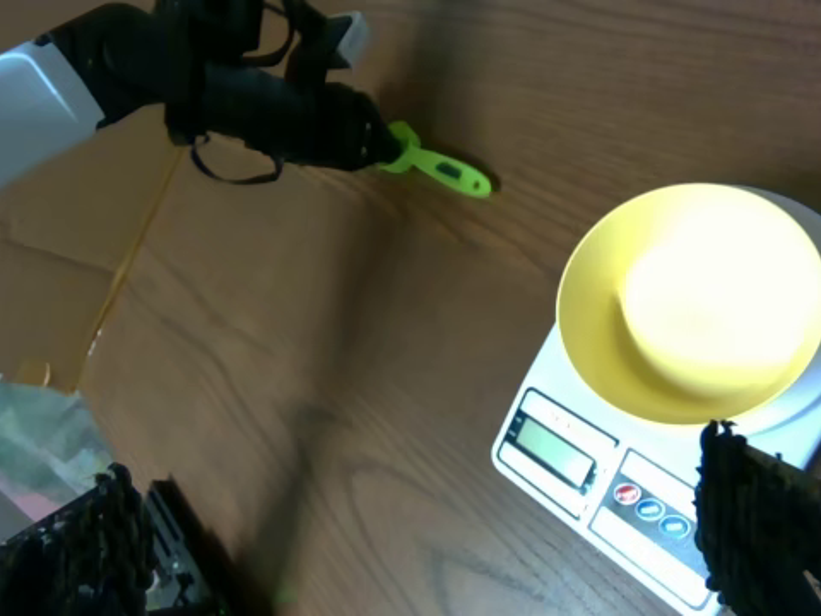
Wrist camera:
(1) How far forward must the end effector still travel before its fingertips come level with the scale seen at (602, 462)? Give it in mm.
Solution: Still 188mm.
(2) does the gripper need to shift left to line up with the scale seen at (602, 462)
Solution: no
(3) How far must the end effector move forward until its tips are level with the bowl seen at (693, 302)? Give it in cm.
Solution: 19.7cm ahead.
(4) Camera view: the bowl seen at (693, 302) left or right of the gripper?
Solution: The answer is right.
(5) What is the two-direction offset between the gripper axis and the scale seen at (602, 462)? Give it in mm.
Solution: Move 117mm right and 149mm down.
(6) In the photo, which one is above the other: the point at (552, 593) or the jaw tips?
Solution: The jaw tips appear above the point at (552, 593) in the photo.
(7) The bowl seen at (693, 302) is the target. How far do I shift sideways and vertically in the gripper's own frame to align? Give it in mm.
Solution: Shift 154mm right and 49mm down.
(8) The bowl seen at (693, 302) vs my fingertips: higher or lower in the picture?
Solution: In the picture, the bowl seen at (693, 302) appears higher than the fingertips.
